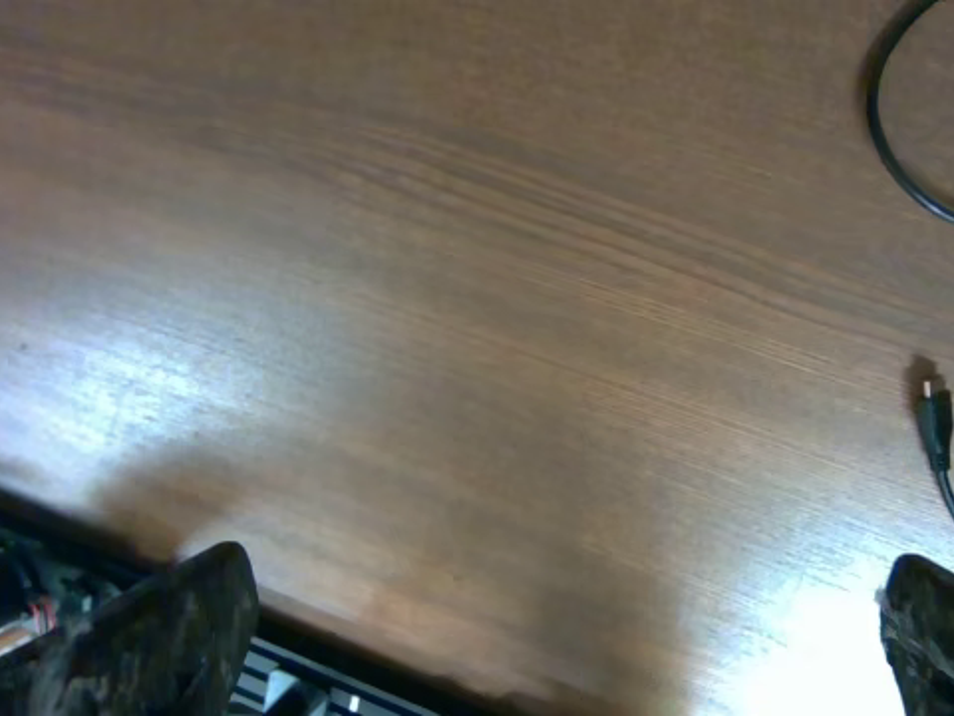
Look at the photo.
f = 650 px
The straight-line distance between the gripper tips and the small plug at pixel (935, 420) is 320 millimetres.
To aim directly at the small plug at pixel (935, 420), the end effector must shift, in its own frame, down.
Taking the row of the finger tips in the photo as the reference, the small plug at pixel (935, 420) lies above it.
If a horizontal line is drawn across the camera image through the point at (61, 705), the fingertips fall above it.
